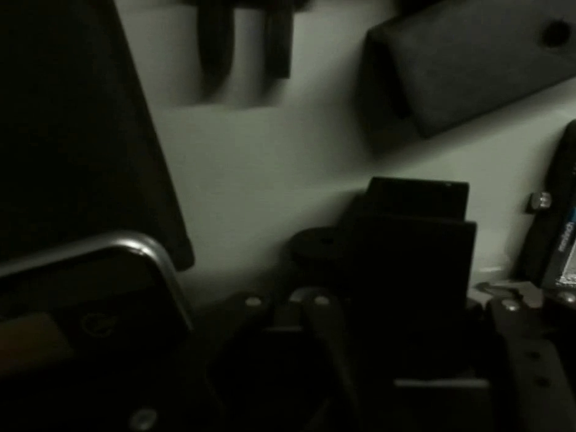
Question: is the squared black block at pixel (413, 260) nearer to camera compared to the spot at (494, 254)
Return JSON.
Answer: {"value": true}

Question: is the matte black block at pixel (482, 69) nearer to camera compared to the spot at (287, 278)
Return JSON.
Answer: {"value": true}

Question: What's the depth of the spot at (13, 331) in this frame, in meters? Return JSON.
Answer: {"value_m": 0.155}

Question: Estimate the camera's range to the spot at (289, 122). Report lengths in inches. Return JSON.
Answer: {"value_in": 6.1}

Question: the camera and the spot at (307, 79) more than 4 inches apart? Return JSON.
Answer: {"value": true}

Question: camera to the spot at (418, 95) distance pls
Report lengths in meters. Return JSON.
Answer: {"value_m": 0.119}

